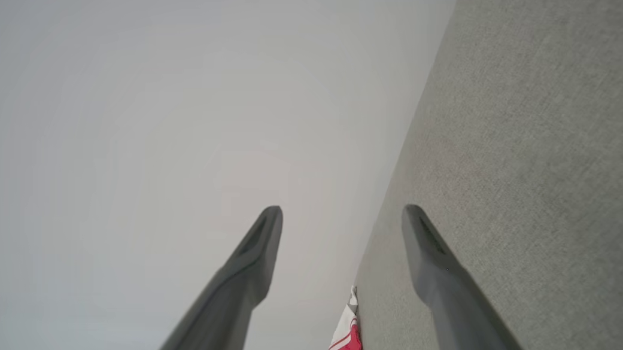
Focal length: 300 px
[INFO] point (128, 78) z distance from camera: 551 mm
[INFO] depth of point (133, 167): 658 mm
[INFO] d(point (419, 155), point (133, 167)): 599 mm
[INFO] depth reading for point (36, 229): 746 mm
